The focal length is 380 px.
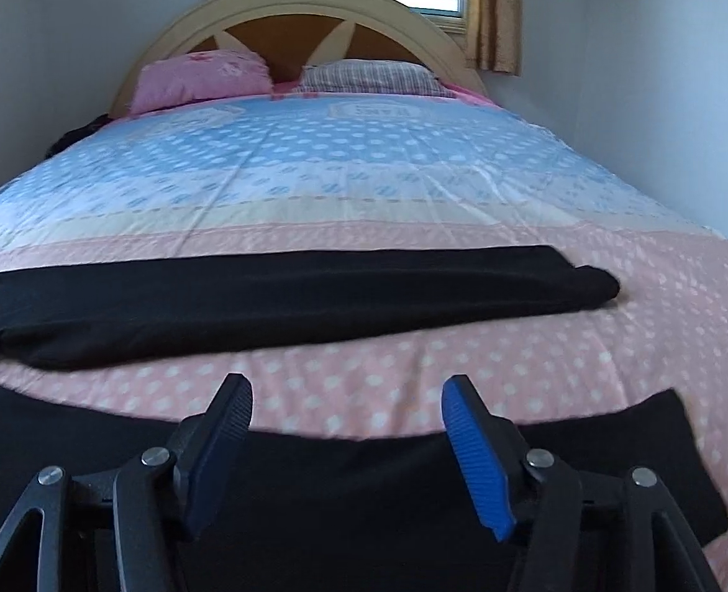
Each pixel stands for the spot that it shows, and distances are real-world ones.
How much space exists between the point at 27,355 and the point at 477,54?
6.563ft

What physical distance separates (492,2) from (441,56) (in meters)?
0.416

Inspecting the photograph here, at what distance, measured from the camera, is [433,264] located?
0.350 metres

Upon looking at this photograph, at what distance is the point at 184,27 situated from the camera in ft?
4.450

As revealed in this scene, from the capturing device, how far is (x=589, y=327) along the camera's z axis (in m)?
0.275

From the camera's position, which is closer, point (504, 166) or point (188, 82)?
point (504, 166)

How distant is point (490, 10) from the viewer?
1.403 m

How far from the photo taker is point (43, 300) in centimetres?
29.5

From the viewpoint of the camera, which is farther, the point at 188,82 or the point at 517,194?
the point at 188,82

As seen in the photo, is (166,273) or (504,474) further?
(166,273)

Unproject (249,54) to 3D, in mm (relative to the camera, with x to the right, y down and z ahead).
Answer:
(-492, -1056, 1380)

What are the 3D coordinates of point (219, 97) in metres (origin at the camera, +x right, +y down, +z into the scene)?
(-0.536, -0.744, 1.220)

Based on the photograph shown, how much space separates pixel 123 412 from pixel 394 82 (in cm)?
150.0

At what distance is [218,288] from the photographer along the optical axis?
31.3 cm

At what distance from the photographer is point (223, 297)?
0.301 metres

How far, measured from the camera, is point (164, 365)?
0.247 meters

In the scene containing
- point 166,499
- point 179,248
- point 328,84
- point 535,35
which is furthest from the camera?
point 535,35

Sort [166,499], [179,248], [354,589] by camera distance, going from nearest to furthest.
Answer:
[166,499] < [354,589] < [179,248]

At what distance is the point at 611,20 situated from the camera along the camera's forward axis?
1.245 m

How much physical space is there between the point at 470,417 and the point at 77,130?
6.857 ft

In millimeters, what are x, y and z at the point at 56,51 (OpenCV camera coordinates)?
(-1702, -1357, 1267)

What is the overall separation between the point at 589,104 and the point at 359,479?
7.419 ft

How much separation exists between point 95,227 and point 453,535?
54.3 centimetres
